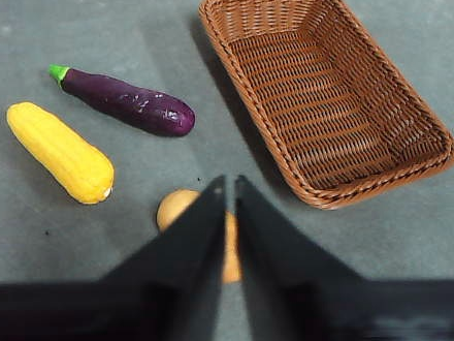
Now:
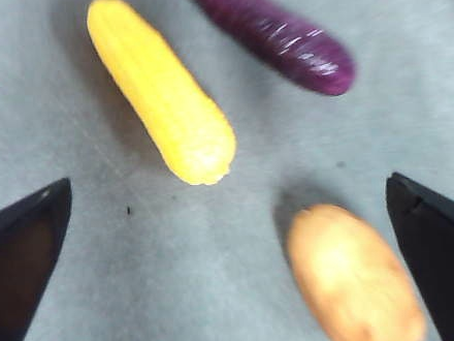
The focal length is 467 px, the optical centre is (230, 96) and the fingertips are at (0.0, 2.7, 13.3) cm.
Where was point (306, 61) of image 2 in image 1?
[157, 112]
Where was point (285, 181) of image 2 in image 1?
[158, 196]
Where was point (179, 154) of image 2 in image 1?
[73, 179]
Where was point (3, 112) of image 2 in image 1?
out of view
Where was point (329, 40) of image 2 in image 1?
[170, 98]
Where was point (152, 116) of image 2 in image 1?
[53, 161]
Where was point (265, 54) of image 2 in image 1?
[131, 116]
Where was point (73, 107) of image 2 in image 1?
[2, 175]
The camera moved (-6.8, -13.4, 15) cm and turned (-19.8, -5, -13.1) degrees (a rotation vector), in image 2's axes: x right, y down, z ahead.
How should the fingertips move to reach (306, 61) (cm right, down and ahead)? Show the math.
In image 1: (157, 112)
Lens distortion: small
With the camera's turn undone = (157, 112) rotated by (19.8, 5, 13.1) degrees = (213, -66)
Parallax in y = -66 - 61 = -127 px
Pixels from centre = -66 - 96 = -162 px
Depth = (focal length · move down - pixels from centre · move ahead) / parallax = (467 · (-13.4) - (-162) · 15) / (-127) = (-6257.8 - (-2430)) / (-127) = -3827.8 / (-127) = 30.1 cm
Right of the camera = (x - centre x) · depth / focal length = (306 - 230) · 30.1 / 467 = 4.9 cm
Down from the camera = (y - centre y) · depth / focal length = (61 - 96) · 30.1 / 467 = -2.3 cm
From the fingertips = (right, down, depth) - fingertips = (4.9, -2.3, 30.1) - (0.0, 2.7, 13.3) = (4.9, -5.0, 16.8) cm
Would closing now pinch that exact spot? no
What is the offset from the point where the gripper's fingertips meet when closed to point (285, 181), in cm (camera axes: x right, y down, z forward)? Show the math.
In image 1: (158, 196)
Lens distortion: small
With the camera's turn undone = (158, 196) rotated by (19.8, 5, 13.1) degrees = (198, 20)
Parallax in y = 20 - 181 = -161 px
Pixels from centre = 20 - 96 = -76 px
Depth = (focal length · move down - pixels from centre · move ahead) / parallax = (467 · (-13.4) - (-76) · 15) / (-161) = (-6257.8 - (-1140)) / (-161) = -5117.8 / (-161) = 31.8 cm
Right of the camera = (x - centre x) · depth / focal length = (285 - 230) · 31.8 / 467 = 3.7 cm
Down from the camera = (y - centre y) · depth / focal length = (181 - 96) · 31.8 / 467 = 5.8 cm
From the fingertips = (right, down, depth) - fingertips = (3.7, 5.8, 31.8) - (0.0, 2.7, 13.3) = (3.7, 3.1, 18.5) cm
Would closing now pinch that exact spot? no
